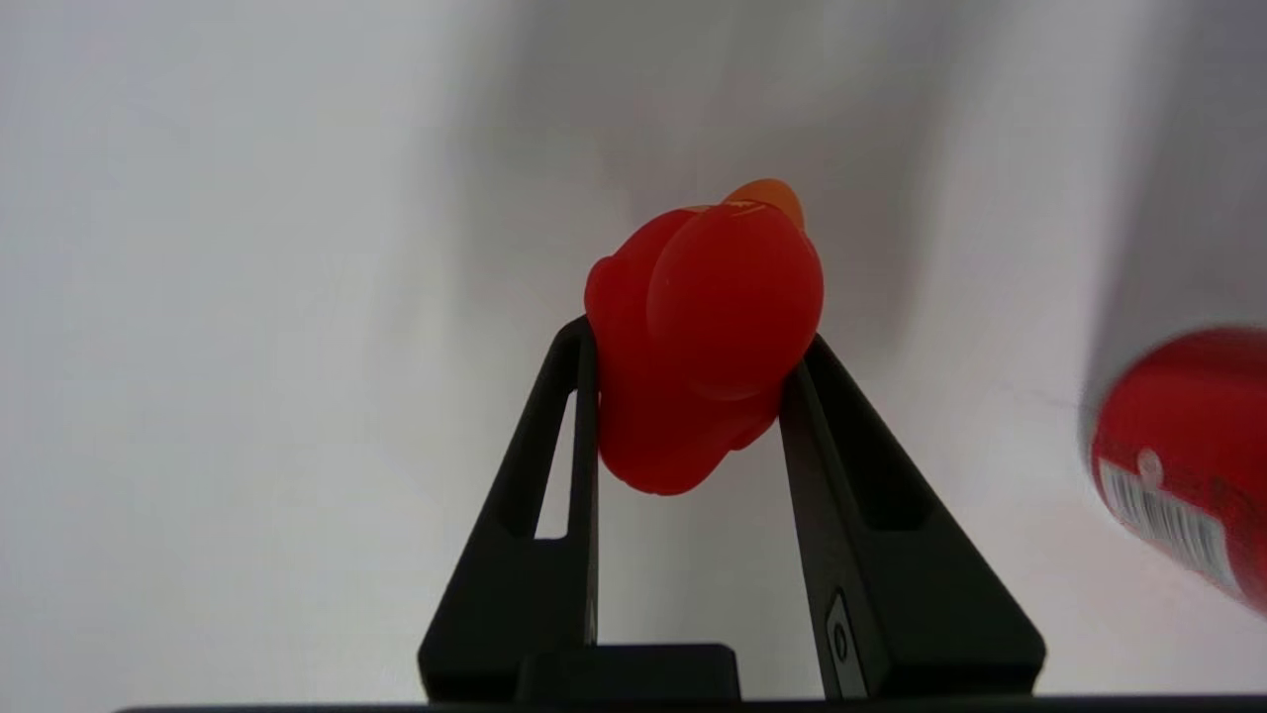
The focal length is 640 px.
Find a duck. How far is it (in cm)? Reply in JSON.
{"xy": [704, 332], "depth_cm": 9.4}
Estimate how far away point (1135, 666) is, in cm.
17.1
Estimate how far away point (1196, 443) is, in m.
0.126
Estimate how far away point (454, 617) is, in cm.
6.5
